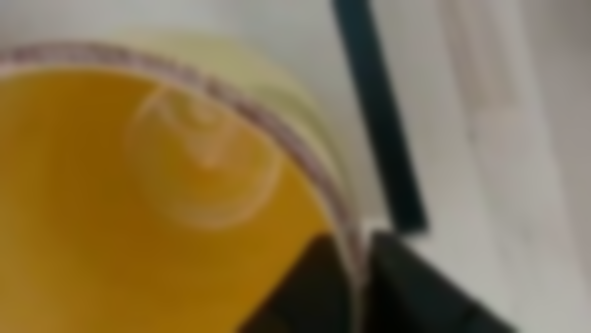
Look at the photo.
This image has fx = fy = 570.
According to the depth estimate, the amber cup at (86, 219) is 0.146 meters from the camera.
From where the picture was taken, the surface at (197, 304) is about 0.146 meters away.
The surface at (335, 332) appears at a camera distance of 0.067 meters.
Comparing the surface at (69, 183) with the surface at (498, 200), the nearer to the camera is the surface at (69, 183).
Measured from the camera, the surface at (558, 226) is 0.348 meters away.
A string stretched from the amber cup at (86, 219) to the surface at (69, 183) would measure 0.011 meters.
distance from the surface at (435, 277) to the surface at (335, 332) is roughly 0.022 meters
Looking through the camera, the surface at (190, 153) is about 0.162 meters away.
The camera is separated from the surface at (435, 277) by 0.082 meters.
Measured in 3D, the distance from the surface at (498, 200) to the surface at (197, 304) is 0.254 meters.
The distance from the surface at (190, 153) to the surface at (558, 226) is 0.271 meters.
